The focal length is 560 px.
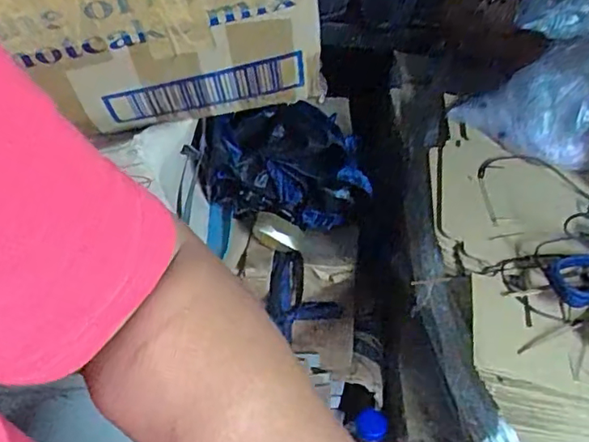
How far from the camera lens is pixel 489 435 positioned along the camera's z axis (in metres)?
0.370

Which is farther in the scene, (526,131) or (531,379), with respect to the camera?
(526,131)

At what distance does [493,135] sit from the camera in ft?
1.778

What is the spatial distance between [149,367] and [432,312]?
256 millimetres

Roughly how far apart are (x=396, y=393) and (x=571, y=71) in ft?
1.211

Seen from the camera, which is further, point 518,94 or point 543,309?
point 518,94

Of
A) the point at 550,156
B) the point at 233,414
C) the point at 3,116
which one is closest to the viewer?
the point at 3,116

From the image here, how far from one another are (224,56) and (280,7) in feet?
0.180

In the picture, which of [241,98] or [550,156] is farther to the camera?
[550,156]

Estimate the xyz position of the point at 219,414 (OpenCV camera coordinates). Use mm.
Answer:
(-31, 79, 229)

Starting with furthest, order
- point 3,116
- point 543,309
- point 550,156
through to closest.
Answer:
point 550,156
point 543,309
point 3,116

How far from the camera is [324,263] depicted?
1.790ft

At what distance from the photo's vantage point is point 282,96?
1.550 feet

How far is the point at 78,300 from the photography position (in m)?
0.210

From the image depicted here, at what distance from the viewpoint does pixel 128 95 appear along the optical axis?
17.18 inches

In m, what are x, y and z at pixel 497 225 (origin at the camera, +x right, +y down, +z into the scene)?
(0.160, 0.003, 0.458)

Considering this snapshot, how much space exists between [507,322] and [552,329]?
1.15 inches

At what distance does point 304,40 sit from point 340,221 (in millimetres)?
204

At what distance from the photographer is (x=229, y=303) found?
0.262m

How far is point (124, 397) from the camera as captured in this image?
0.249 m

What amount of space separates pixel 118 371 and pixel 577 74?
1.503 feet

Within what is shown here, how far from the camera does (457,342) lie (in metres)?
0.410

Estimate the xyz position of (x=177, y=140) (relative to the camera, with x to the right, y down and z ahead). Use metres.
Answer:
(-0.104, -0.071, 0.492)
